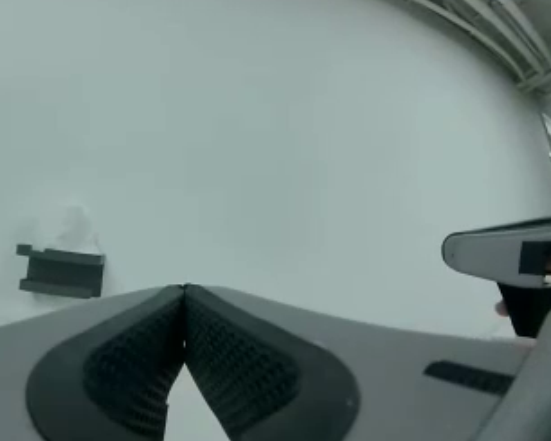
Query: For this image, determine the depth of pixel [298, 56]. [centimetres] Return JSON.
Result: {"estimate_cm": 91.0}
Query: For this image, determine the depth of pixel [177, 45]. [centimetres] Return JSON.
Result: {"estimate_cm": 68.2}
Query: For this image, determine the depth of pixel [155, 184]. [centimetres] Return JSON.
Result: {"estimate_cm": 60.5}
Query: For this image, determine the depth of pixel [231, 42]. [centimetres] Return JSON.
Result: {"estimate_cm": 78.0}
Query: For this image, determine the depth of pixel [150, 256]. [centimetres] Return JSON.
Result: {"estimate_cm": 58.3}
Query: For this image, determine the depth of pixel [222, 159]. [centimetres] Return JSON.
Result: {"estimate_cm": 70.0}
